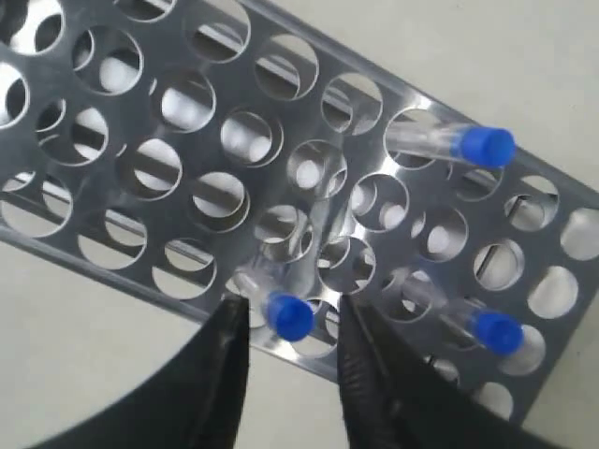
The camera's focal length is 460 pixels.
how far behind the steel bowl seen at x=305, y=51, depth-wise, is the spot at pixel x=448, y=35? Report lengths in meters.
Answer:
I can't answer that: there isn't a steel bowl in the photo.
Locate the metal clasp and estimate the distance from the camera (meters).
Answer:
I can't answer that: there isn't a metal clasp in the photo.
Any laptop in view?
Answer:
no
